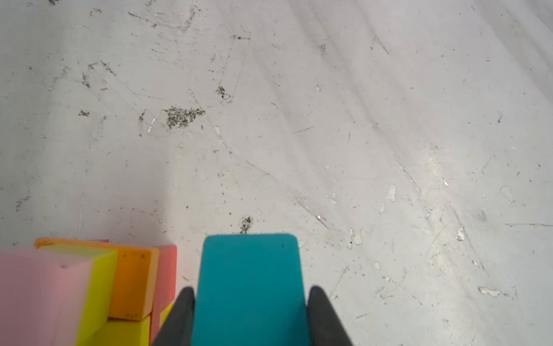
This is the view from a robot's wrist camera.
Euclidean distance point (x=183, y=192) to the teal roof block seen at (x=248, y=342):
0.15 m.
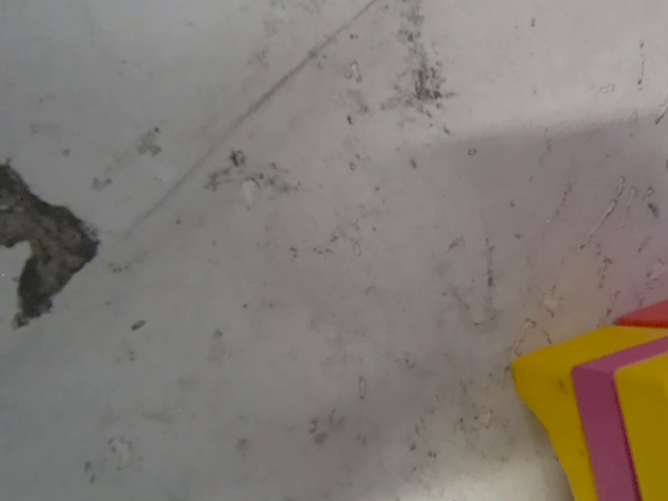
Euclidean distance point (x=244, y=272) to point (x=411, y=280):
0.04 m.
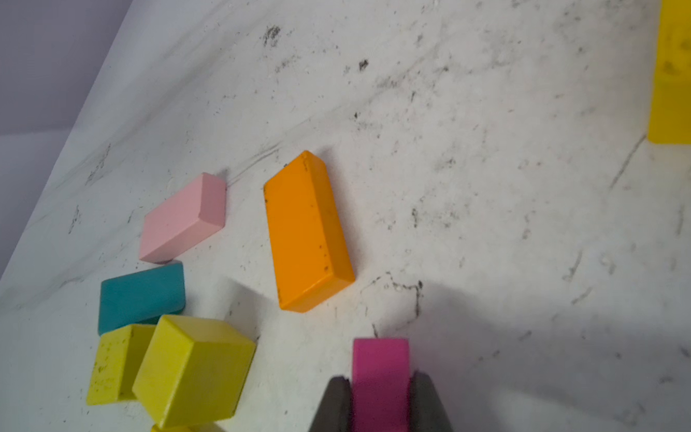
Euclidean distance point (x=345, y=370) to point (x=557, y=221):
0.09 m.
